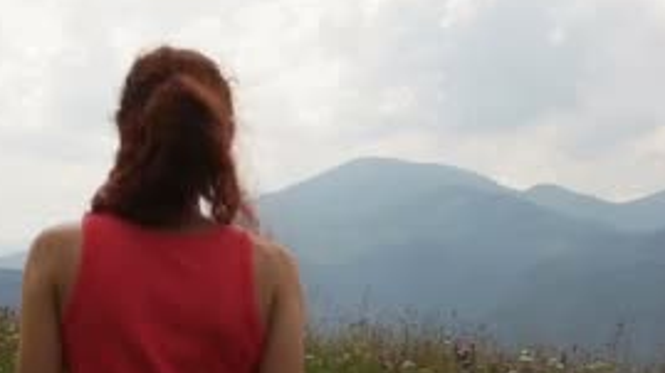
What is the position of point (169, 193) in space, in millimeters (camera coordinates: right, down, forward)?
(-361, 16, 3311)

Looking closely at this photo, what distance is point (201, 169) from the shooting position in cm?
335

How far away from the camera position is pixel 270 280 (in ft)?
11.0

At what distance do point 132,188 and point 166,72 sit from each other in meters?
0.29

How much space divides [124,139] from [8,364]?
9.49m

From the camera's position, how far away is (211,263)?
10.8 feet

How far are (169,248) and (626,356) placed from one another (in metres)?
11.1

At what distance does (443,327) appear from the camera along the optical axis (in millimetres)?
15039

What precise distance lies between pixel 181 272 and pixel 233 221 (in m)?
0.22

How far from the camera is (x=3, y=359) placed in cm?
1265

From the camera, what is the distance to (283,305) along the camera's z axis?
3379 millimetres

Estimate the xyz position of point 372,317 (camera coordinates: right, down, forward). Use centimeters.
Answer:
(42, 141, 1617)

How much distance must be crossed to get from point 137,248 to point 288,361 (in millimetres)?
447

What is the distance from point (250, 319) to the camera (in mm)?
3319

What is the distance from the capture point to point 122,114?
3472 millimetres

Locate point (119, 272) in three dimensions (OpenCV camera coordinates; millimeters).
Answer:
(-462, 187, 3232)

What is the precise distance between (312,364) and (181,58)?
9564 mm

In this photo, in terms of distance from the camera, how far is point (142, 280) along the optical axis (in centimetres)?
323
